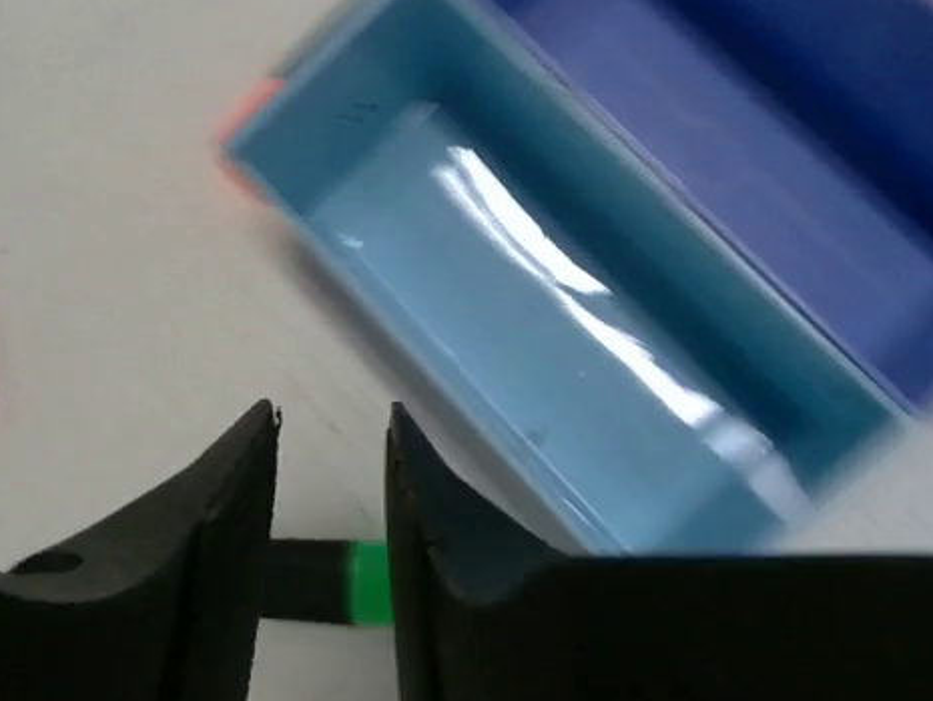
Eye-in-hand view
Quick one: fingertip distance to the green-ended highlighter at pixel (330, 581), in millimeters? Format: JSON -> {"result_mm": 123}
